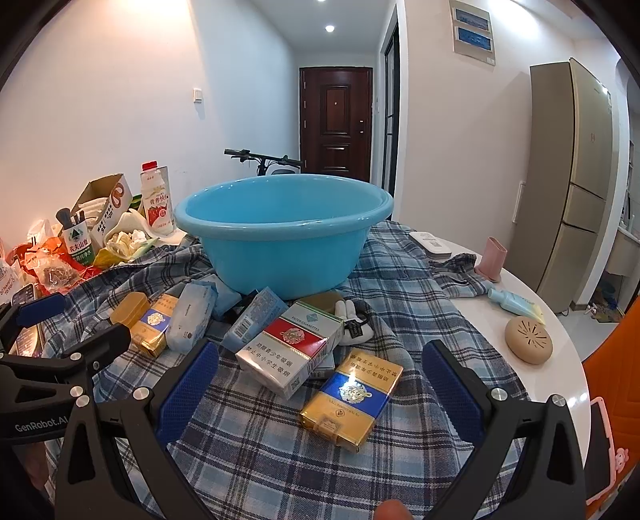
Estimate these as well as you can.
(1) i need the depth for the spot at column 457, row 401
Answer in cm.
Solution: Approximately 7.1 cm.
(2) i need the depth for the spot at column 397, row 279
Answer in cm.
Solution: Approximately 34.9 cm.
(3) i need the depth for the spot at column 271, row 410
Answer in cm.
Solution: Approximately 18.6 cm.
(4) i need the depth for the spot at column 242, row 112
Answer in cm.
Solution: Approximately 166.9 cm.
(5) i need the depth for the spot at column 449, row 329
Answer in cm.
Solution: Approximately 26.5 cm.
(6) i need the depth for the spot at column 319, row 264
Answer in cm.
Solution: Approximately 26.8 cm.
